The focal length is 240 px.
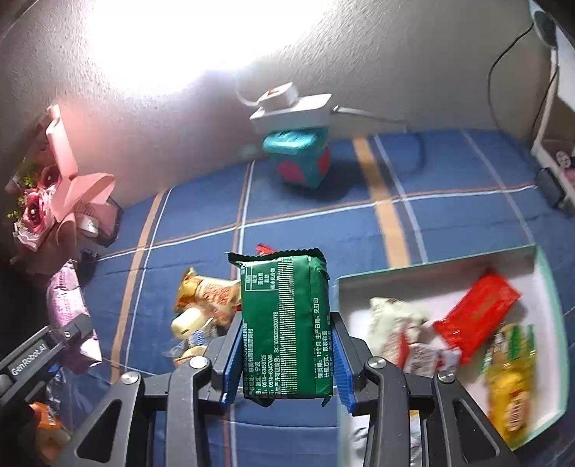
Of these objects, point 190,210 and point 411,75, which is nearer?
point 411,75

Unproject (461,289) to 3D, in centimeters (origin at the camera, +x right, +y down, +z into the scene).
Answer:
(20.4, 6.0, 21.6)

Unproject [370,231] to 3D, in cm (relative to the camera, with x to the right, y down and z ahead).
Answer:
(10.8, -0.4, 29.6)

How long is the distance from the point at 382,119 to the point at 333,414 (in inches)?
17.99

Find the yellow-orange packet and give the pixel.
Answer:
(209, 292)

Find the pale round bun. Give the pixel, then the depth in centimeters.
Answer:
[190,323], 24.3 centimeters

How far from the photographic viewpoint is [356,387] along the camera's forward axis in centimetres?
6.5

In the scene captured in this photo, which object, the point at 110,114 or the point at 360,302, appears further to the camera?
the point at 110,114

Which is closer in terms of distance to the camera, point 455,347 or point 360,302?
point 455,347

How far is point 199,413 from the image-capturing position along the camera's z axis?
49mm

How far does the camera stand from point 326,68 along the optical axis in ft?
1.010

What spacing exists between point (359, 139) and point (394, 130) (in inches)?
2.96

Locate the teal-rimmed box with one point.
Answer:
(547,292)

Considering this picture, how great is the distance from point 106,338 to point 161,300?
15.9cm

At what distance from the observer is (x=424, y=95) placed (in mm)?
327

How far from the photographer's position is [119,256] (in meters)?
0.419

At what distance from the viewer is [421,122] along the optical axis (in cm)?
37.1

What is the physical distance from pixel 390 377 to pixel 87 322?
0.708 ft

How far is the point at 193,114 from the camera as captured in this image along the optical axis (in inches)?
14.16

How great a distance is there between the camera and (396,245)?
0.274 metres
